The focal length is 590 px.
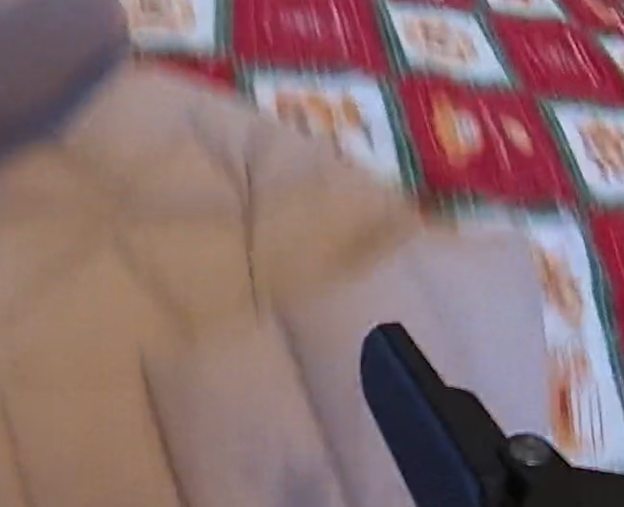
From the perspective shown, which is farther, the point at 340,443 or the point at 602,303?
the point at 602,303

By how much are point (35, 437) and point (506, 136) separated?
282 mm

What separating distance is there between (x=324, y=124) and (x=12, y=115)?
160mm

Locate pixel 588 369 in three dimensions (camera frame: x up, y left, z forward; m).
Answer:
(-0.054, -0.127, 0.241)

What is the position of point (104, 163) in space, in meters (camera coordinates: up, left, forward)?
(0.038, 0.088, 0.236)

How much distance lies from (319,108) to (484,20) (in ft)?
0.593

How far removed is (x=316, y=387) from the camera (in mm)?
171

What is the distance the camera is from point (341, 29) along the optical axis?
36.2 centimetres

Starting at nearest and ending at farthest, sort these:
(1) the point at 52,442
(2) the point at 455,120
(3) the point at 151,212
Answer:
(1) the point at 52,442 < (3) the point at 151,212 < (2) the point at 455,120

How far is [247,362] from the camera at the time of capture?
175mm

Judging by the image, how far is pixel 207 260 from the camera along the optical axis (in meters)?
0.219

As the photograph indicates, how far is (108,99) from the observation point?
0.254 m

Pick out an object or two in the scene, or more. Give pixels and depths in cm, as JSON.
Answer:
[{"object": "pale quilted jacket", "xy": [73, 331], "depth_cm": 18.8}, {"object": "red-and-white checked bedspread", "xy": [506, 51], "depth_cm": 38.1}]

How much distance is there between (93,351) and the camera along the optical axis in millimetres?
184

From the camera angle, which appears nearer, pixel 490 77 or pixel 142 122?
pixel 142 122

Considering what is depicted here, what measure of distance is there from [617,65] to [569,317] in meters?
0.250

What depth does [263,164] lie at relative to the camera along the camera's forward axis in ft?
0.831

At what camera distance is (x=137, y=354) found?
0.186 meters
